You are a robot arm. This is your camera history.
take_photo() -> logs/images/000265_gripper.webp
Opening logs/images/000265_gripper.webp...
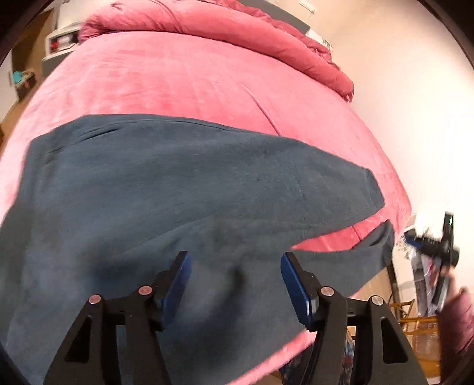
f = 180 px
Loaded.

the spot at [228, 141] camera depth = 10.9 in.
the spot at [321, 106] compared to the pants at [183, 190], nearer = The pants at [183, 190].
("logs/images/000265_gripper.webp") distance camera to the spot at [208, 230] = 8.1 in.
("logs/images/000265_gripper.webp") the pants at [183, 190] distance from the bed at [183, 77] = 11.5 in.
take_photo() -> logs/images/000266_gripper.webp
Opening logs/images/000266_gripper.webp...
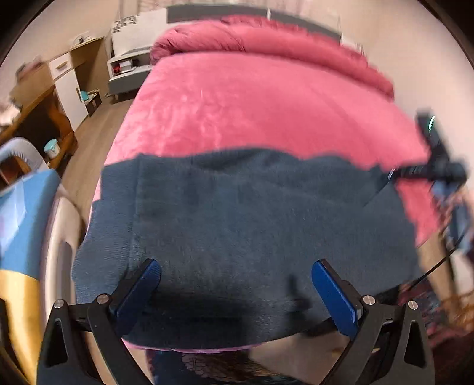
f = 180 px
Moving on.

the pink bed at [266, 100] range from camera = 15.1 in.
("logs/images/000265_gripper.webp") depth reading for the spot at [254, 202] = 9.9 in.
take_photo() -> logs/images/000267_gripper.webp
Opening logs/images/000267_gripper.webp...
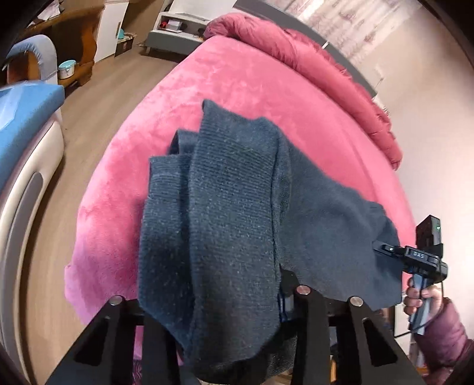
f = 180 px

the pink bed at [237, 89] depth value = 12.5 in.
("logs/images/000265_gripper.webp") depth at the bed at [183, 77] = 12.5 in.
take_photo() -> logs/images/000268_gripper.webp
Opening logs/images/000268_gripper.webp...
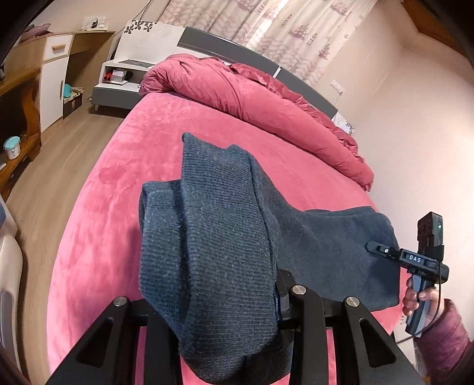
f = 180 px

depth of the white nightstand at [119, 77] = 39.6 in.
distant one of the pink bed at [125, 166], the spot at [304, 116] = The spot at [304, 116].
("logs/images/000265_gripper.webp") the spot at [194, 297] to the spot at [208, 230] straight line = 3.1 in.
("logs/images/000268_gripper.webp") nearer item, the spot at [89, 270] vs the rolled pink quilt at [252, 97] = The spot at [89, 270].
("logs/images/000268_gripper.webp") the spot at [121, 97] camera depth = 40.7 in.
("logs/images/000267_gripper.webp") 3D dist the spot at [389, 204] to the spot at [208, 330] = 29.6 in.
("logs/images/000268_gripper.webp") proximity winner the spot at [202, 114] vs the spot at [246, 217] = The spot at [246, 217].
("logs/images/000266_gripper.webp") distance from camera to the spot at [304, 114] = 14.6 in.
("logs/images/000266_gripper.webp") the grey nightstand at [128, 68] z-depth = 43.6 in.
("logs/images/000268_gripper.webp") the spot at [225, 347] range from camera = 2.1 in.
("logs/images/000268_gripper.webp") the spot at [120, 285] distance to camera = 7.5 in.
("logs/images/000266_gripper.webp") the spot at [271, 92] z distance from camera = 16.5 in.
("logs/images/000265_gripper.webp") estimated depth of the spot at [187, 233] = 7.7 in.
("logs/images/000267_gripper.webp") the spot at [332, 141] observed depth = 16.5 in.
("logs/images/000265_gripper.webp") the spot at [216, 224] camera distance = 8.4 in.
